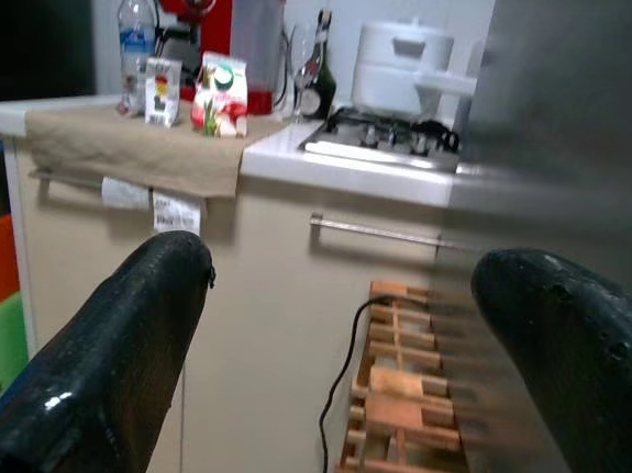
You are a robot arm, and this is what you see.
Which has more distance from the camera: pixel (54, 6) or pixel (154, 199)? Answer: Pixel (54, 6)
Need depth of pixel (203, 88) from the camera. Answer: Around 643 mm
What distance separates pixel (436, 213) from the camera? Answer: Around 606 mm
